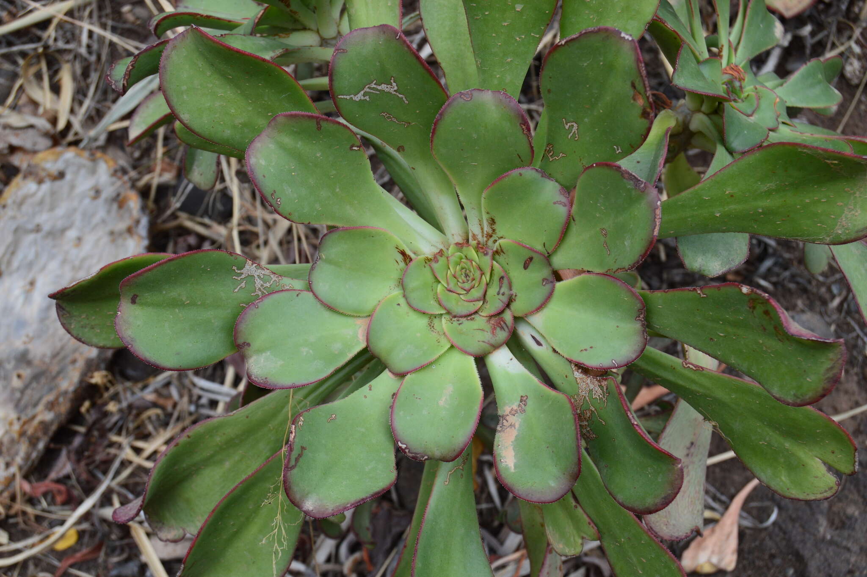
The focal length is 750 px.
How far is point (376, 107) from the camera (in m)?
0.217
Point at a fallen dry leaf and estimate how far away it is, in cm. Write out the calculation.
Position in the image: (718, 539)
Edge pixels: (698, 572), (757, 480)
Apparent size = √((757 − 698)² + (572 − 480)²) = 109 px
Actual size ≈ 4.4 cm
Distance from the camera = focal length × actual size ÷ apparent size = 750 × 4.4 ÷ 109 = 30.3 cm
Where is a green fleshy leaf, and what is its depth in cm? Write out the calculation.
Position in the image: (219, 459)
Edge pixels: (116, 521), (368, 355)
Apparent size = √((368 − 116)² + (521 − 355)²) = 302 px
Actual size ≈ 9.5 cm
Distance from the camera = focal length × actual size ÷ apparent size = 750 × 9.5 ÷ 302 = 23.6 cm
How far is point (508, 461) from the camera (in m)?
0.205
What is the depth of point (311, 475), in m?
0.207
